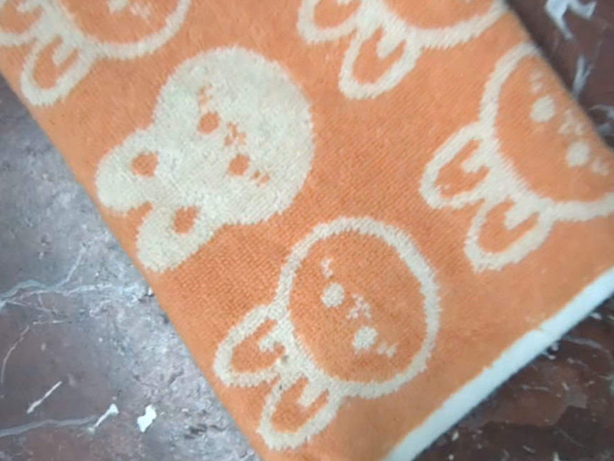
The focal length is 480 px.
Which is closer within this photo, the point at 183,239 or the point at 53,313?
the point at 183,239

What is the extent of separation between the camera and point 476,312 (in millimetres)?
135

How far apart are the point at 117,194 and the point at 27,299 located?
0.054 m

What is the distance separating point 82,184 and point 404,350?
0.359 ft

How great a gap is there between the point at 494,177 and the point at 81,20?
0.430 feet

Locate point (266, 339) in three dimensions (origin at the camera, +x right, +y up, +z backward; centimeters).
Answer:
(-1.1, -3.0, -14.4)

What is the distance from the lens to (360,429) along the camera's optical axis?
0.453ft

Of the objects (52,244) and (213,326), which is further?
(52,244)

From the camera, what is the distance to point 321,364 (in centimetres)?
14.2

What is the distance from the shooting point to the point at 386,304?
0.140 m

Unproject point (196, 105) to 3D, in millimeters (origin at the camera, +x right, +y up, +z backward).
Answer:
(-32, 35, -152)

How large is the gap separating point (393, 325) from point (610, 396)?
0.254 feet

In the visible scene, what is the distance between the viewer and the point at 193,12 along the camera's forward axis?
0.153m

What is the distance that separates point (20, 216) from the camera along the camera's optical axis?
0.177m

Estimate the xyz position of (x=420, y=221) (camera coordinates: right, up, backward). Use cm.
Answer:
(3.4, 0.2, -14.0)

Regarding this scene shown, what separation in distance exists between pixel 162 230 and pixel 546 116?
0.376 feet

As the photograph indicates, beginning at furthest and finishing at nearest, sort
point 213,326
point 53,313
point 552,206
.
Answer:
1. point 53,313
2. point 213,326
3. point 552,206

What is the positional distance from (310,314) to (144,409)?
70mm

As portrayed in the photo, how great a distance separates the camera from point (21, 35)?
6.37 inches

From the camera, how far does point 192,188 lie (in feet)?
0.494

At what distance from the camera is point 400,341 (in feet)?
0.454

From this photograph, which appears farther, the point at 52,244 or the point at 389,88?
the point at 52,244

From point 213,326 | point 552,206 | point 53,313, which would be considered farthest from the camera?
point 53,313
